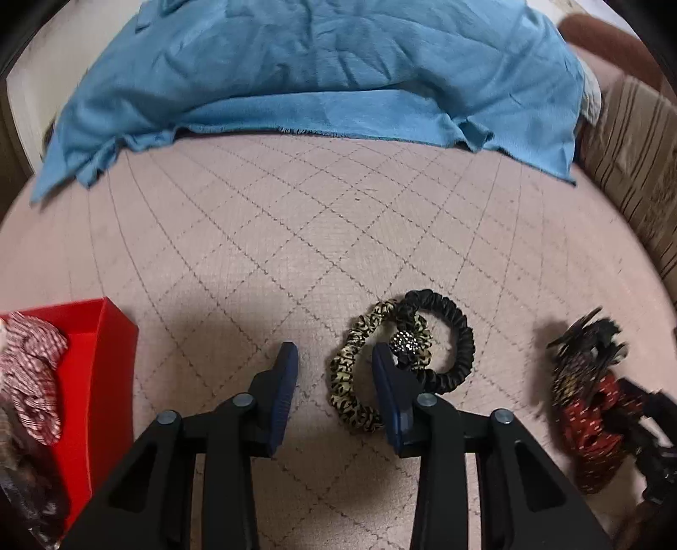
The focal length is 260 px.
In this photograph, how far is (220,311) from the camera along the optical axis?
0.132m

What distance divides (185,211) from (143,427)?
0.523 ft

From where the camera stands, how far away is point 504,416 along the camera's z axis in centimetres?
6.1

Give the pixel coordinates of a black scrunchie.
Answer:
[449, 339]

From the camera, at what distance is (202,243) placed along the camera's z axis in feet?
0.520

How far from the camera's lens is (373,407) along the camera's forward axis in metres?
0.109

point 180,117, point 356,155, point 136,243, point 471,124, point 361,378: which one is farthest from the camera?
point 471,124

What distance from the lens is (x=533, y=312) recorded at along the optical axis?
5.60 inches

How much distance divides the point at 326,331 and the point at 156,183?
229 millimetres

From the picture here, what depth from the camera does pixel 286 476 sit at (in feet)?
0.293

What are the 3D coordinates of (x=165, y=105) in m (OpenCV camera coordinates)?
(-0.229, -0.239, 0.228)

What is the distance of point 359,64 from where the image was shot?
23.3 centimetres

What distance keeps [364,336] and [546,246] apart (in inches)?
7.77

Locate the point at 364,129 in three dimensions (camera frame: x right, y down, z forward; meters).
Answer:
(0.034, -0.180, 0.263)

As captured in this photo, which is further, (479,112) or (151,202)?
(479,112)

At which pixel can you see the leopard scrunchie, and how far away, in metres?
(353, 381), 0.117 metres

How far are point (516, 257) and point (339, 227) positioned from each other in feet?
0.464

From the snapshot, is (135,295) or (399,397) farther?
(135,295)

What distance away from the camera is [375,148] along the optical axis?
0.797 ft
